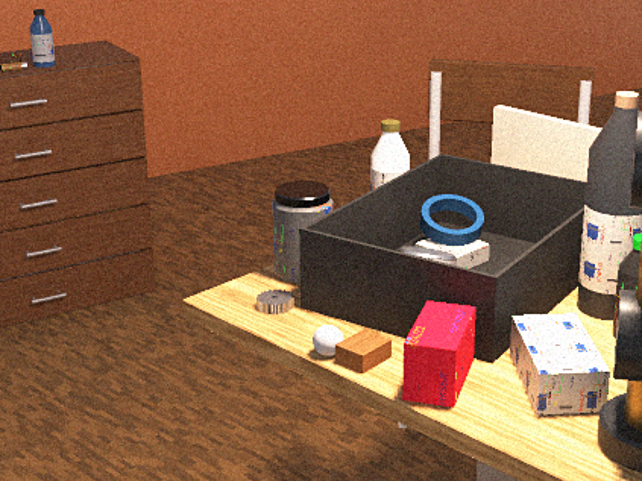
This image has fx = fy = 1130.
The camera's distance to the ball at (327,339) comes out to 144 cm.
The bottle at (609,210) has a depth from the camera of 149 cm.
The gear at (275,302) has a depth from the camera of 158 cm.
Taking depth into account, the bottle at (609,210) and the ball at (327,339) are 41 cm apart.
From the look of it, the block at (363,351) is 142 cm from the camera.
When point (389,232) and point (504,372) are compared by distance to the camera, the closer is point (504,372).
